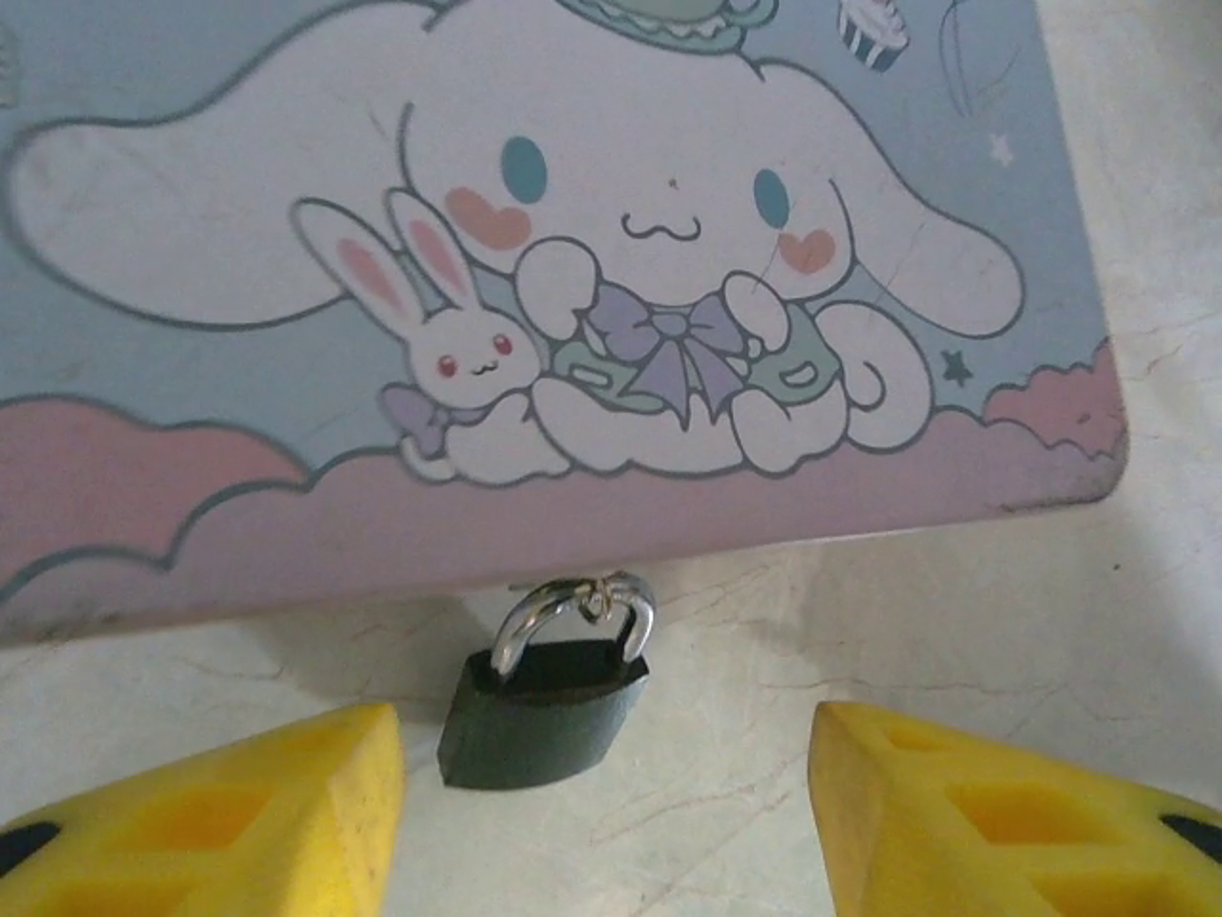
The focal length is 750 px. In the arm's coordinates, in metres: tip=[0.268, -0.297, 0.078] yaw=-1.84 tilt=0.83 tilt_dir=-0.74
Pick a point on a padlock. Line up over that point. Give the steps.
Padlock: pixel (541, 707)
Going straight down, the gripper lands at: (518, 726)
Error right in the picture ≈ 0.003 m
Error up in the picture ≈ 0.003 m
Picture right, in the arm's axes = (cos(yaw), sin(yaw)) = (cos(-1.84), sin(-1.84)) = (-0.266, -0.964)
Picture up, in the arm's axes = (-sin(yaw), cos(yaw)) = (0.964, -0.266)
Move = error right × picture right + error up × picture up = 0.003 × (-0.266, -0.964) + 0.003 × (0.964, -0.266) = (0.002, -0.004) m
Goal = tip + move = (0.268, -0.297) + (0.002, -0.004) = (0.270, -0.301) m
Distance to move = √(0.002² + (-0.004)²) = 0.004 m
Lined up before the move (within 0.02 m)? 0.004 < 0.02, so yes
